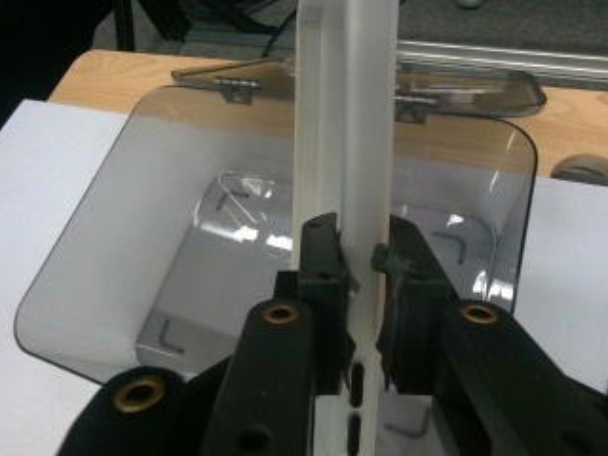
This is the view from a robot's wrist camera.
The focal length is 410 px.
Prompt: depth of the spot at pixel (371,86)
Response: 8.1 centimeters

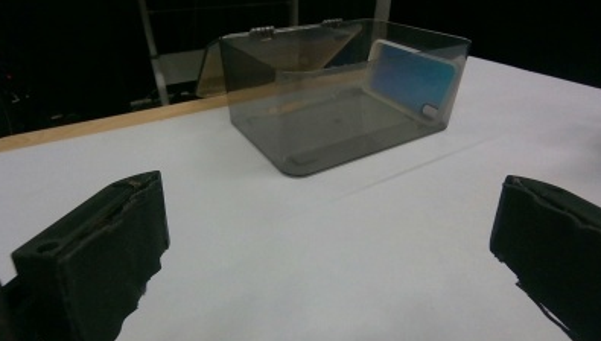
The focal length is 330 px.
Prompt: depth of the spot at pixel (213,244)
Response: 23.9 centimeters

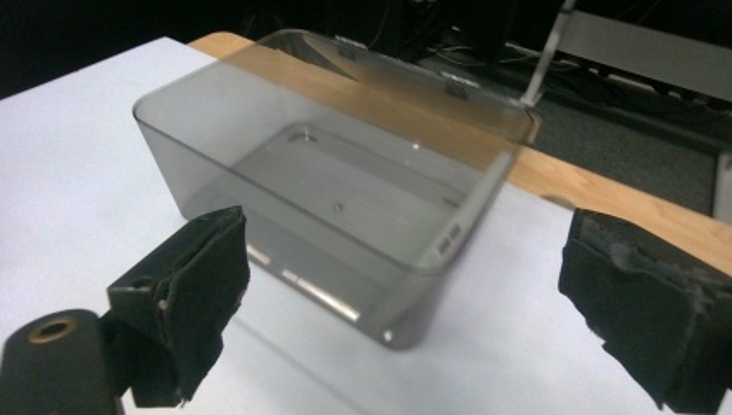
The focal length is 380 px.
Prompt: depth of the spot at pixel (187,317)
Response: 6.6 centimeters

